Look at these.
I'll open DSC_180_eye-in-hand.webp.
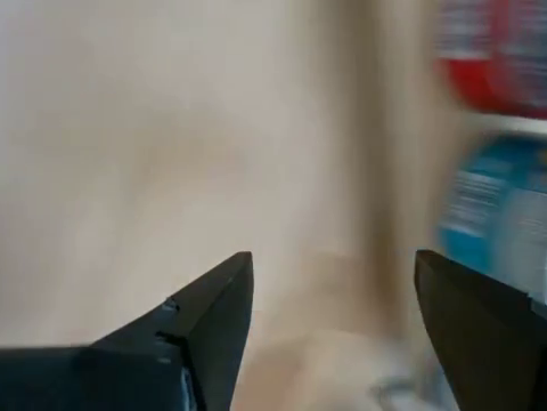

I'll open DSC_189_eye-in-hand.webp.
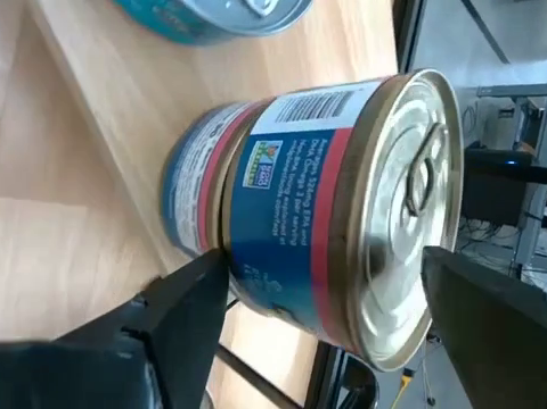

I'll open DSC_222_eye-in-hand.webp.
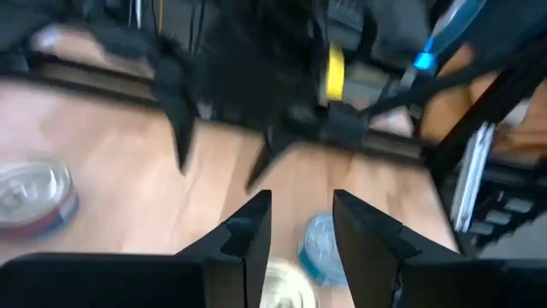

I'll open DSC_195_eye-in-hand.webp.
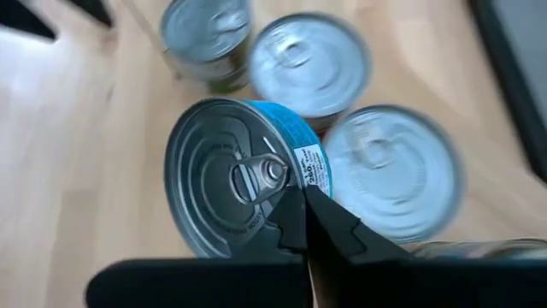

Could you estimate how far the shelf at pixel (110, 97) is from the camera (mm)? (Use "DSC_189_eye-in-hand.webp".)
128
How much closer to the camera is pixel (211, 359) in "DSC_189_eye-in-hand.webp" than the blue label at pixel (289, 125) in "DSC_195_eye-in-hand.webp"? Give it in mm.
31
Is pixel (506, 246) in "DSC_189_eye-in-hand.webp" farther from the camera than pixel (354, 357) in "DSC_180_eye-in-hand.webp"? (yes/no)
Yes
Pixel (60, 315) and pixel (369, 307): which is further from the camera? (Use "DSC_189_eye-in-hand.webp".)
pixel (60, 315)
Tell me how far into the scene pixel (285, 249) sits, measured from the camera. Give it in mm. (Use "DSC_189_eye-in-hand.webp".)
96
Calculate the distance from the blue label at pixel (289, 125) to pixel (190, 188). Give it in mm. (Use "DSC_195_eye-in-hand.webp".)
60
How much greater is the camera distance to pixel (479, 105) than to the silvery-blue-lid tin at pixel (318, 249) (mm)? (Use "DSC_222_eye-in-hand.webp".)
77
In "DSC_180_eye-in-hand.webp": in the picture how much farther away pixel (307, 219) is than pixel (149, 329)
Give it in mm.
148
